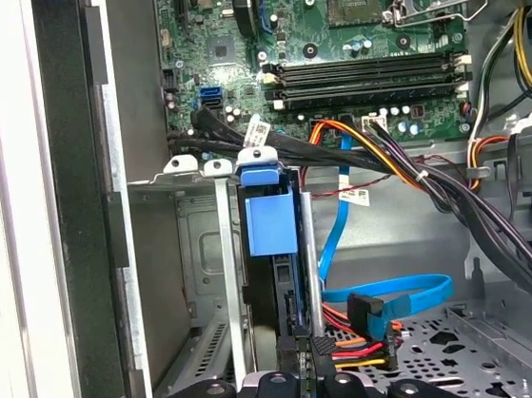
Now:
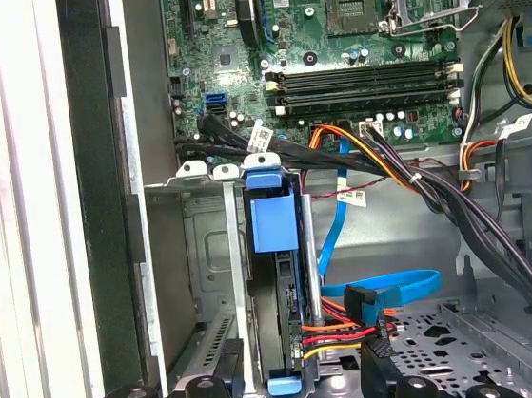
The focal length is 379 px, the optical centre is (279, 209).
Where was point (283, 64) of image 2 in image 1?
[281, 56]
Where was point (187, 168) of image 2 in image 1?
[176, 163]
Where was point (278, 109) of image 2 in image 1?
[276, 103]
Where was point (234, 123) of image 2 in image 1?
[230, 117]
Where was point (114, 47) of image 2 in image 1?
[94, 29]
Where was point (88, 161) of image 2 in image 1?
[65, 156]
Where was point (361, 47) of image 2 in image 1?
[363, 38]
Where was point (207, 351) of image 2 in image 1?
[201, 360]
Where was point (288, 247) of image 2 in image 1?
[287, 250]
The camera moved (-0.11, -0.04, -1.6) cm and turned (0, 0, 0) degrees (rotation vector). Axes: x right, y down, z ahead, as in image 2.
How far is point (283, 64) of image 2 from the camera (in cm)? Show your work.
Match in image 1: (281, 56)
Lens distortion: small
With the camera's turn undone = (281, 56) rotated by (0, 0, 0) degrees = (281, 56)
Parallax in y = 56 - 64 = -8 px, too small to triangulate
Estimated depth ~ 31.8 cm
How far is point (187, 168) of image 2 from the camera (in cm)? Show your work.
Match in image 1: (176, 163)
Lens distortion: small
With the camera's turn undone = (176, 163) rotated by (0, 0, 0) degrees = (176, 163)
Parallax in x = 176 - 187 = -11 px
Pixels from centre = 176 - 279 = -103 px
Depth = (focal length * move right - pixels from centre * move ahead) / parallax = (379 * (-0.11) - (-103) * (-1.6)) / (-11) = (-41.69 - 164.8) / (-11) = -206.49 / (-11) = 18.8 cm
